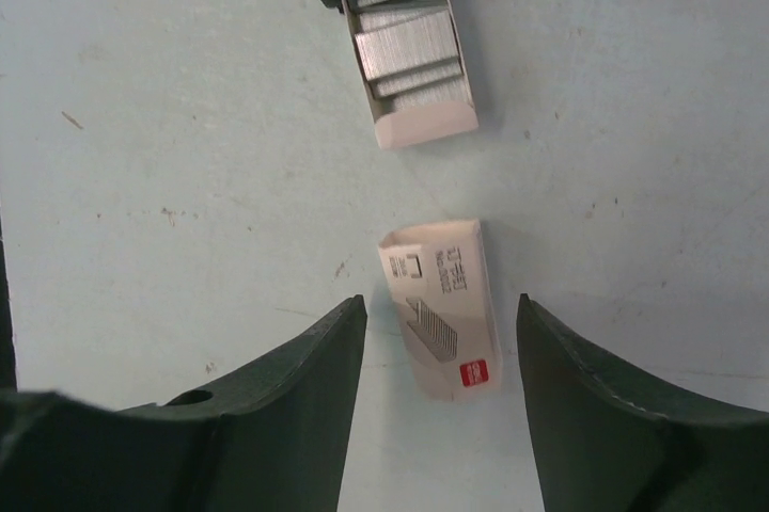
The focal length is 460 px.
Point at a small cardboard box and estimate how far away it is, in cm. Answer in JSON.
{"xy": [432, 253], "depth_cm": 13.1}
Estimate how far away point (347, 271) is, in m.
0.158
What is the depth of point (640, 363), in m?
0.169
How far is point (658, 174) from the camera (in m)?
0.149
